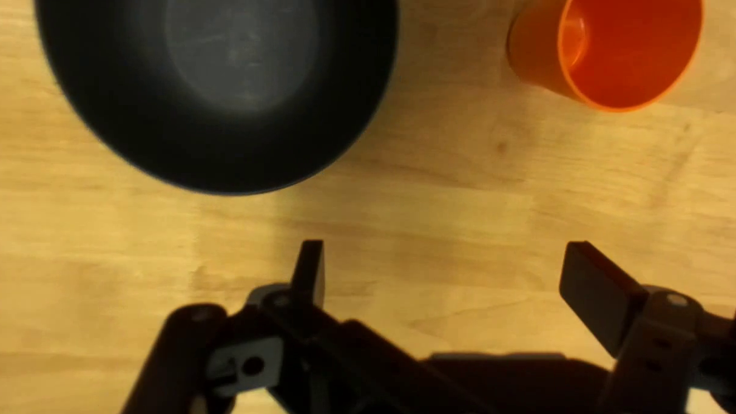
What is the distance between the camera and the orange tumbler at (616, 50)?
roughly 28 cm

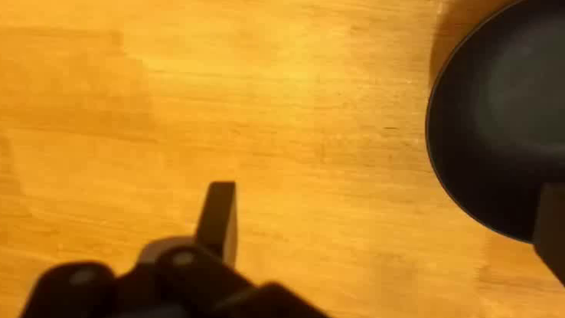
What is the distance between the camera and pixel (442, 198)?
roughly 44 cm

